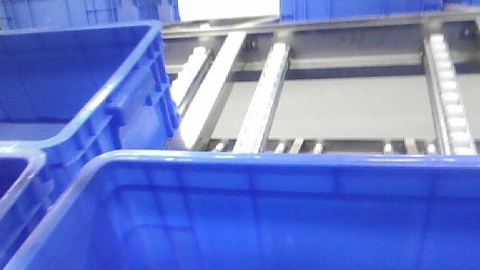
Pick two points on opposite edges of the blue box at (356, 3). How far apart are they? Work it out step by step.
True span: about 41.3 cm
Opposite edges: (281, 3), (441, 3)
Apparent span = 441 - 281 = 160 px
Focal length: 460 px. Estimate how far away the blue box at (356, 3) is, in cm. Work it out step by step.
Depth = focal length * true span / apparent span = 460 * 41.3 / 160 = 118.7 cm
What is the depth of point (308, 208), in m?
0.39
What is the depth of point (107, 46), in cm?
69.7
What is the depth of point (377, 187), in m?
0.35
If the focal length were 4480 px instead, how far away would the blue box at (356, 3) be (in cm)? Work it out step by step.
Depth = focal length * true span / apparent span = 4480 * 41.3 / 160 = 1156.4 cm
